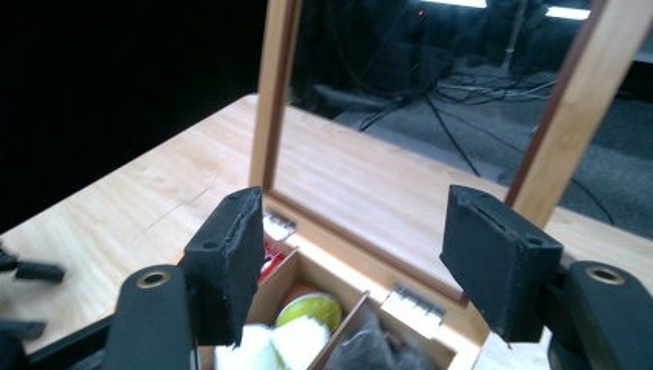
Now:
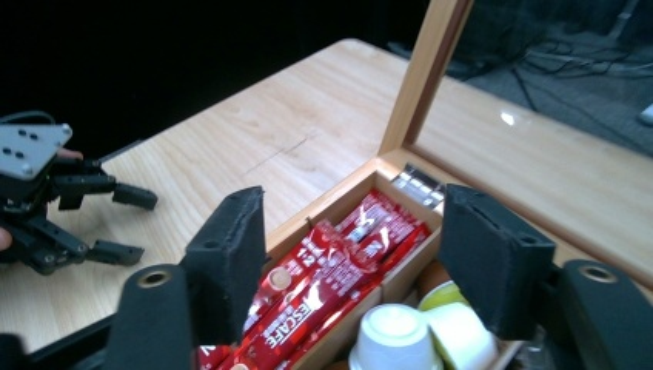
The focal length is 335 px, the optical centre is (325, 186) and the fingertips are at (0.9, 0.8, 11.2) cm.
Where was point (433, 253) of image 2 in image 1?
[291, 276]
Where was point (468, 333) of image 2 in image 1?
[305, 342]
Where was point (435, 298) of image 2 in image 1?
[285, 315]
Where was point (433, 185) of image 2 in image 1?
[286, 221]
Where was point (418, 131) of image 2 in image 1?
[273, 178]
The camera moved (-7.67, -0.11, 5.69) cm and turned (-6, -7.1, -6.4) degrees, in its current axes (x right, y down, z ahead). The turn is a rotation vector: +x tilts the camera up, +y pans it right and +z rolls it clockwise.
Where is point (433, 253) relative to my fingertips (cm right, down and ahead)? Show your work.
In image 1: (291, 276)
Lens distortion: small
With the camera's turn undone = (291, 276) rotated by (6, 7.1, 6.4) degrees = (325, 237)
Parallax in x = 325 - 433 = -108 px
Pixels from centre = 325 - 325 = 0 px
Depth = (focal length * move right - pixels from centre * move ahead) / parallax = (335 * (-7.67) - 0 * 5.69) / (-108) = (-2569.45 - 0) / (-108) = -2569.45 / (-108) = 23.8 cm
Right of the camera = (x - centre x) * depth / focal length = (433 - 325) * 23.8 / 335 = 7.7 cm
Down from the camera = (y - centre y) * depth / focal length = (253 - 186) * 23.8 / 335 = 4.8 cm
Offset = (right, down, depth) - fingertips = (7.7, 4.8, 23.8) - (0.9, 0.8, 11.2) = (6.8, 4.0, 12.6) cm
If I closed now, would that point be between the fingertips? no
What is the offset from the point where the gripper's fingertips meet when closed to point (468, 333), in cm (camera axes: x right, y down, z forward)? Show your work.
In image 1: (305, 342)
Lens distortion: small
With the camera's turn undone = (305, 342) rotated by (6, 7.1, 6.4) degrees = (332, 300)
Parallax in x = 332 - 468 = -136 px
Pixels from centre = 332 - 325 = 7 px
Depth = (focal length * move right - pixels from centre * move ahead) / parallax = (335 * (-7.67) - 7 * 5.69) / (-136) = (-2569.45 - 39.83) / (-136) = -2609.28 / (-136) = 19.2 cm
Right of the camera = (x - centre x) * depth / focal length = (468 - 325) * 19.2 / 335 = 8.2 cm
Down from the camera = (y - centre y) * depth / focal length = (333 - 186) * 19.2 / 335 = 8.4 cm
Offset = (right, down, depth) - fingertips = (8.2, 8.4, 19.2) - (0.9, 0.8, 11.2) = (7.3, 7.6, 8.0) cm
If I closed now, would that point be between the fingertips? no
